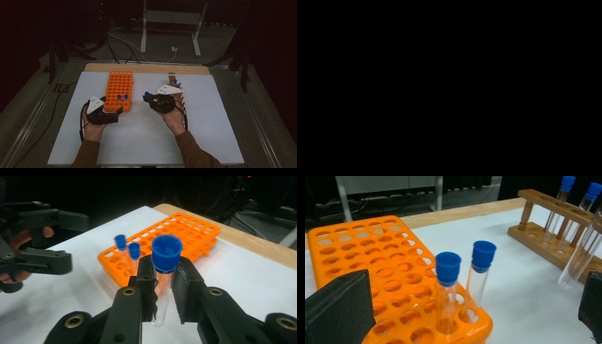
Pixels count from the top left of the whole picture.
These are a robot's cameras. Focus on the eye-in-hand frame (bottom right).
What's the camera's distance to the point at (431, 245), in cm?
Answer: Approx. 36.6 centimetres.
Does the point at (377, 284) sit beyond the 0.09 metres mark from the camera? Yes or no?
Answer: Yes.
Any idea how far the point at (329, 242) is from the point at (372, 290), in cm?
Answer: Approx. 11.5 centimetres.
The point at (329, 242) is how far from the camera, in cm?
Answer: Approx. 27.3 centimetres.
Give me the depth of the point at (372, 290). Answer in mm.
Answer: Approx. 207 millimetres.
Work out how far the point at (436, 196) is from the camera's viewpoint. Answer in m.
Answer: Approx. 1.856 metres.
